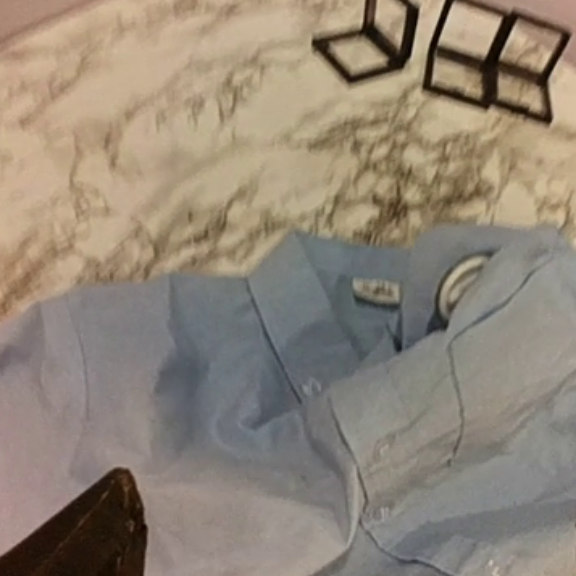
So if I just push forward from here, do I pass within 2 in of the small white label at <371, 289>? Nope
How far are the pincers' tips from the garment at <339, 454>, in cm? 14.2 cm
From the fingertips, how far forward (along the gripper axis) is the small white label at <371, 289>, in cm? 26.3 cm
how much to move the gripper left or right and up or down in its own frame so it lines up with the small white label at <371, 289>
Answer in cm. 0.8 cm to the right, 11.2 cm down
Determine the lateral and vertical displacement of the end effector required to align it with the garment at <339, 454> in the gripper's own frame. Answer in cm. 0.9 cm to the left, 9.9 cm down
